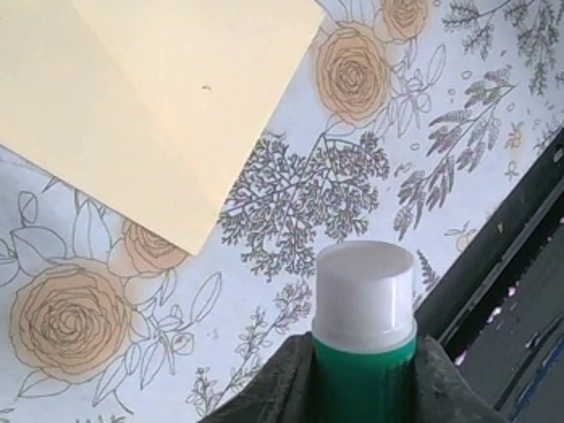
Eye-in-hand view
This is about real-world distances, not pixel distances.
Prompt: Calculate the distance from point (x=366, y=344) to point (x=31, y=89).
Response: 0.151 m

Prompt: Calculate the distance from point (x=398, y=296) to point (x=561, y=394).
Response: 0.327 m

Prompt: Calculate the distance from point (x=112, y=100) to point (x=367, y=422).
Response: 0.153 m

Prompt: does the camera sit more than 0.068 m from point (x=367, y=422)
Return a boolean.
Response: true

